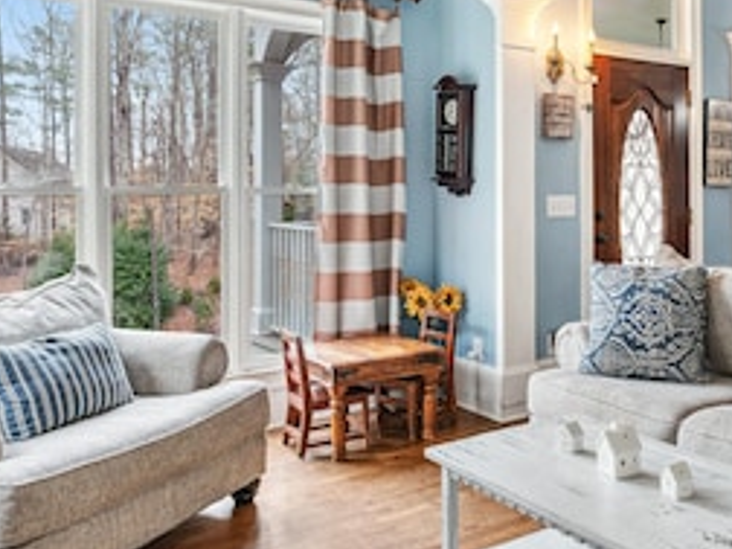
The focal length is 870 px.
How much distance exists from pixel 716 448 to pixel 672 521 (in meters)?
0.77

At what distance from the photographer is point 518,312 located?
4364 mm

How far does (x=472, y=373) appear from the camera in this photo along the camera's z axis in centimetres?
454

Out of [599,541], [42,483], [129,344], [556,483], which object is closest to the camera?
[599,541]

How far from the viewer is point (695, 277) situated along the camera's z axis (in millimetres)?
3216

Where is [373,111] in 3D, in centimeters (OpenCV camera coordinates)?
(7, -84, 455)

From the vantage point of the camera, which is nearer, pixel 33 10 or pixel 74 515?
pixel 74 515

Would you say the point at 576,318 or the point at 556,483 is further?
the point at 576,318

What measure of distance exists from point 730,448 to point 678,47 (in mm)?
3140

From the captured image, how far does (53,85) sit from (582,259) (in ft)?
8.67

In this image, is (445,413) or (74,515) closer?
(74,515)

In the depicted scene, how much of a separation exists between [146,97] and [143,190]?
429 millimetres

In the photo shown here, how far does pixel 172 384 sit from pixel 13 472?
0.88 m

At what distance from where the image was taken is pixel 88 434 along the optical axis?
294 cm

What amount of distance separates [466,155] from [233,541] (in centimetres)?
223

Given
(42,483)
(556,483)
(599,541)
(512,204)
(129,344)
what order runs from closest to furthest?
(599,541), (556,483), (42,483), (129,344), (512,204)

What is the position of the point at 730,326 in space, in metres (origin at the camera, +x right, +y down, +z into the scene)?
(1.41, 0.20, 3.14)

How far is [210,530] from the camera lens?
10.7 ft

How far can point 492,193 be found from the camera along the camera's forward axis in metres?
4.37

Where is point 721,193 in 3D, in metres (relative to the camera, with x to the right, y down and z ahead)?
(2.22, -0.51, 5.06)

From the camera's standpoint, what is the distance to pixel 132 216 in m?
4.30

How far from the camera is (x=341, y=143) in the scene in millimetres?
4449

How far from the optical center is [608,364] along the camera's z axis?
3.21 meters
